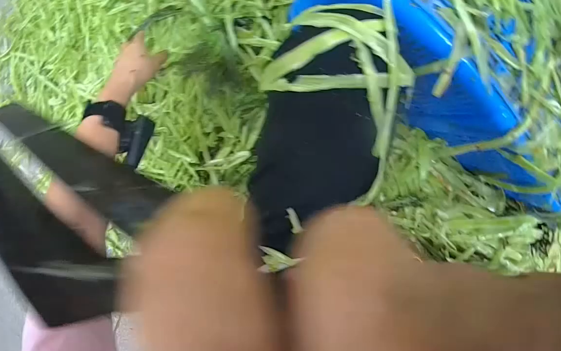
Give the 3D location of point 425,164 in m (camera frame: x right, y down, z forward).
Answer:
(0.286, -0.021, 0.539)

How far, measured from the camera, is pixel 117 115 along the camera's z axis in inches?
11.95

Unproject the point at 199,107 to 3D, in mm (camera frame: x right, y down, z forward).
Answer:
(-157, -133, 559)

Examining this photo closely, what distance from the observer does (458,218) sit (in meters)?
0.51

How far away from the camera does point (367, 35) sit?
225mm

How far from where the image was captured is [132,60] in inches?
13.64

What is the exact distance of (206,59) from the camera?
55.5cm

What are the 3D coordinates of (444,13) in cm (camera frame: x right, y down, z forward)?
(18.4, -17.3, 25.6)

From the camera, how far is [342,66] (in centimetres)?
23.6

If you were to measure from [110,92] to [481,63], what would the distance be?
0.43 metres

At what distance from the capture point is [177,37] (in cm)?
57.0

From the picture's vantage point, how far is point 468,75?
284mm

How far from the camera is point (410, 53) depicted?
306mm
